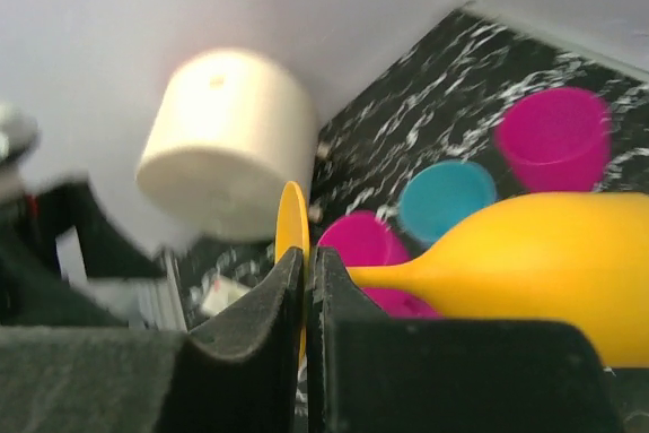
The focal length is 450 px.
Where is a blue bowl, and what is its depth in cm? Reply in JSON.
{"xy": [450, 190], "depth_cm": 42.8}
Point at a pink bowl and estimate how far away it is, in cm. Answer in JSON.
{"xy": [553, 136], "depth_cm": 40.4}
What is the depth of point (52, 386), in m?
0.03
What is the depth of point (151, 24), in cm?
64.3
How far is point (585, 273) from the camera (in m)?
0.17
